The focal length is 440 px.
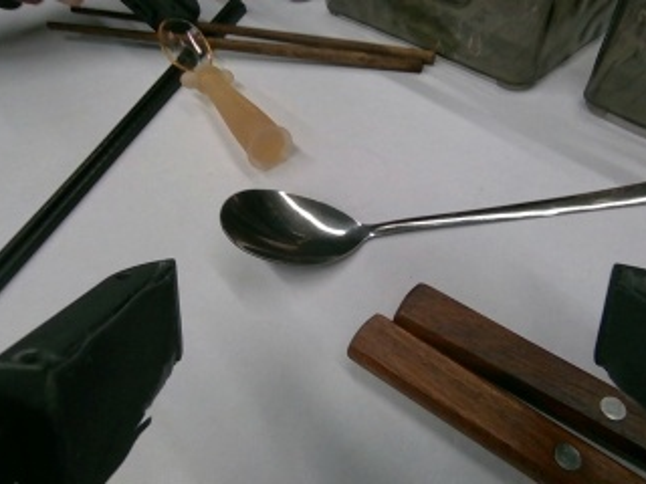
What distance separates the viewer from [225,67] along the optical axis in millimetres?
255

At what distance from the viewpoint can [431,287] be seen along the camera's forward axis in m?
0.13

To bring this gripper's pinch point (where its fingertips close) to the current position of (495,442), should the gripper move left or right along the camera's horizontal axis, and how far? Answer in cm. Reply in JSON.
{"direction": "right", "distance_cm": 2.9}

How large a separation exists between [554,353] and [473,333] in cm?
2.6

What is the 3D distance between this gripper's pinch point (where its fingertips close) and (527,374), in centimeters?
4.9

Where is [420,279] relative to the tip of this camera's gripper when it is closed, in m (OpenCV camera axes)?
(0.019, 0.006, 0.036)

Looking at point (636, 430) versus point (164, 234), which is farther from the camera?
point (164, 234)

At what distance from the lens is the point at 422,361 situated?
0.392 feet

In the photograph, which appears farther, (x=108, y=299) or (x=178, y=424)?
(x=178, y=424)

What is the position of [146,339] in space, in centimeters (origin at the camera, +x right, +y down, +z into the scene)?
(-2.8, 1.5, 7.0)

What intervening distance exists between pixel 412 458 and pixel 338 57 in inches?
7.83

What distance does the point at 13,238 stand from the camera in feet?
0.61

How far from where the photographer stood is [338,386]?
12.9cm

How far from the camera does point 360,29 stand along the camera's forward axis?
10.23 inches

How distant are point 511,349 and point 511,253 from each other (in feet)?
0.14

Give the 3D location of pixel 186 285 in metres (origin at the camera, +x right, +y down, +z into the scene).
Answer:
(-0.049, 0.016, 0.162)

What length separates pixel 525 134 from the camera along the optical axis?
0.18 metres

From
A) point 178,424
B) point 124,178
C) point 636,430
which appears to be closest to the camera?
point 636,430

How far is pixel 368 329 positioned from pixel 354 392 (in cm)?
1.9

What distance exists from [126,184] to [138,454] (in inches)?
4.78

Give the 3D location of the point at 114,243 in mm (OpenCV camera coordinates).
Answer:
(-84, 0, 181)

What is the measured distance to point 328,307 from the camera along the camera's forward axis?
0.481 ft

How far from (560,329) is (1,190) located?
0.25 metres

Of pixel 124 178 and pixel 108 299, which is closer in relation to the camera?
pixel 108 299

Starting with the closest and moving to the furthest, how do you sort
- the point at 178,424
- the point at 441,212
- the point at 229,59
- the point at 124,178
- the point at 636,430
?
1. the point at 636,430
2. the point at 178,424
3. the point at 441,212
4. the point at 124,178
5. the point at 229,59

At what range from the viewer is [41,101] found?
264 millimetres

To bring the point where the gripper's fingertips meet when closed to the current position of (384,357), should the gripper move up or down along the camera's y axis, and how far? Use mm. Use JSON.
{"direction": "down", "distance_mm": 26}
